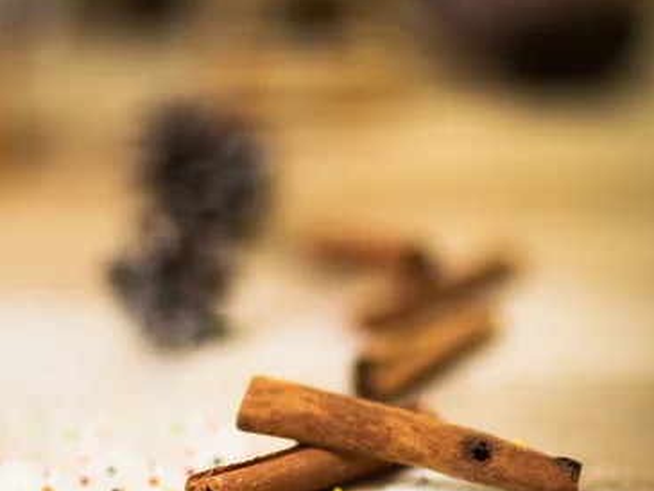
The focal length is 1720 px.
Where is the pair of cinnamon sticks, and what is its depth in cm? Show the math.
Position in the image: (362, 452)
Endpoints: (190, 477), (581, 466)
Size in the image = sqrt((581 - 190)**2 + (477 - 466)**2) = 391 px
Real size ~ 8.4 cm
Distance = focal length * real size / size in the image = 1720 * 8.4 / 391 = 37.0 cm
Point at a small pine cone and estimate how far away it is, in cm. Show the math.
Position in the image: (205, 171)
Endpoints: (154, 113), (253, 232)
Size in the image = sqrt((253 - 154)**2 + (232 - 113)**2) = 155 px
Real size ~ 4.7 cm
Distance = focal length * real size / size in the image = 1720 * 4.7 / 155 = 52.2 cm
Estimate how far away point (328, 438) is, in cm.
37.3
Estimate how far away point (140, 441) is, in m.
0.409
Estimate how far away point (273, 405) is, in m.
0.376
